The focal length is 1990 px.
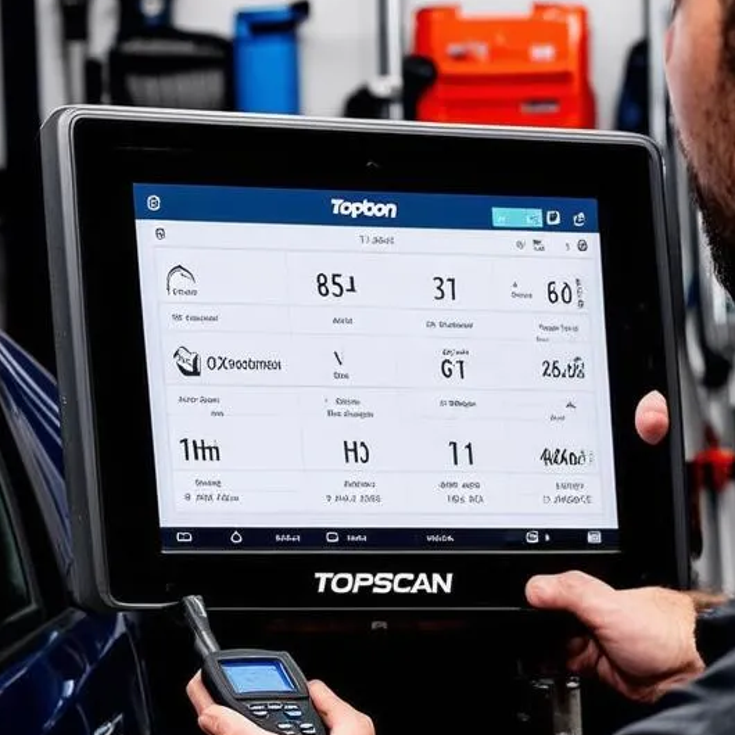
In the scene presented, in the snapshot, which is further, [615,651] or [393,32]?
[393,32]

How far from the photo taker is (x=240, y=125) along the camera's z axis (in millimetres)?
1393

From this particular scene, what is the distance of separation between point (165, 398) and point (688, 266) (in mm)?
4527

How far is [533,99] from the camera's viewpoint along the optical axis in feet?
18.1

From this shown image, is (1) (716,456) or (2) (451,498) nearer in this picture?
(2) (451,498)

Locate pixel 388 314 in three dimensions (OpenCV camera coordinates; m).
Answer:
(0.01, -0.04, 1.40)

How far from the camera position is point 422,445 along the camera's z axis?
1405 millimetres

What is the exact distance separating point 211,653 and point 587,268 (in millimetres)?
397

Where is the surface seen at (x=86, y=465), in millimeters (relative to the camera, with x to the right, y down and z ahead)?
(-187, 65, 1324)

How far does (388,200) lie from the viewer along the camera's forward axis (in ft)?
4.64

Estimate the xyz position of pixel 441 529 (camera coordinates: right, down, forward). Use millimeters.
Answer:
(53, 115, 1415)

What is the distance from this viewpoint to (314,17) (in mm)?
5922

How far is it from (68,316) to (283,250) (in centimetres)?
16

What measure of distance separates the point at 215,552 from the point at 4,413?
2.22 feet

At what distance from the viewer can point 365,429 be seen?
1.39 meters

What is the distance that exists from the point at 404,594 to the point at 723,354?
4409mm

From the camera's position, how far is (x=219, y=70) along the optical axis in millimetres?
5508

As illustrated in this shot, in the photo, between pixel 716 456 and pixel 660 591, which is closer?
pixel 660 591

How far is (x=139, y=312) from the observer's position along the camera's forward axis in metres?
1.34

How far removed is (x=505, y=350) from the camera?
1.42m

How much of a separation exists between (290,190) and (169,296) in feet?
0.39
